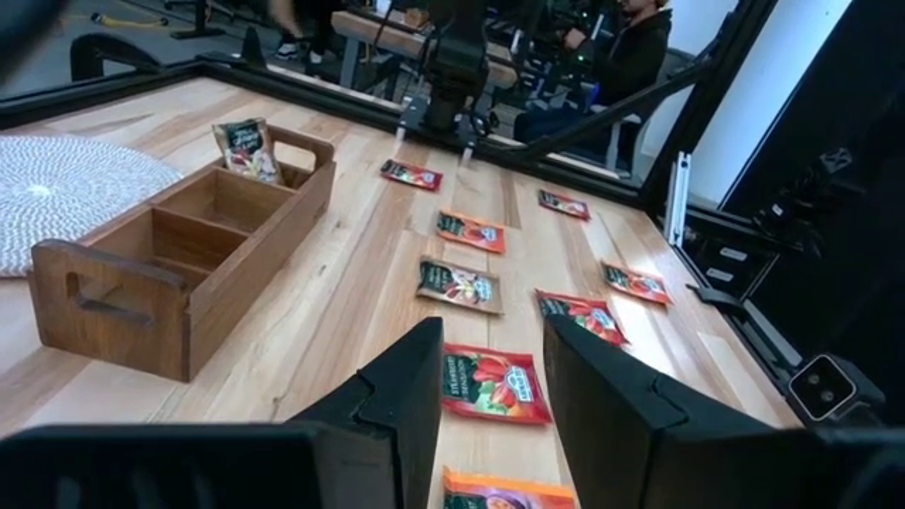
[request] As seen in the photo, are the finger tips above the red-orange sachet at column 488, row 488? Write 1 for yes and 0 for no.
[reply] 1
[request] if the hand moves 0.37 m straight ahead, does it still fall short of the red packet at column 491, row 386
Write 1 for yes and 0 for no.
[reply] 0
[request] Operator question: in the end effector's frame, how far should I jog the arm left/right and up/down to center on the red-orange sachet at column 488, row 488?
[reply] right: 0.007 m; down: 0.142 m
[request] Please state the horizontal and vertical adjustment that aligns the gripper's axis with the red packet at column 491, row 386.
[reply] right: 0.014 m; down: 0.129 m
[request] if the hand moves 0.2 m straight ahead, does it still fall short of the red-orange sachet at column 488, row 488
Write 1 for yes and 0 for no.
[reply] 0
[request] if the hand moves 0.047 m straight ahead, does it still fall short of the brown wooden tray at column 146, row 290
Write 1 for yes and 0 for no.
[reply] 1
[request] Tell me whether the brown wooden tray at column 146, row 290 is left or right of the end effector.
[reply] left
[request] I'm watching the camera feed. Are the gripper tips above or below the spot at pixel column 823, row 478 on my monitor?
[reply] above
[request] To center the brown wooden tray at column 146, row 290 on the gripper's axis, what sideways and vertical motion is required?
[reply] left: 0.157 m; down: 0.032 m
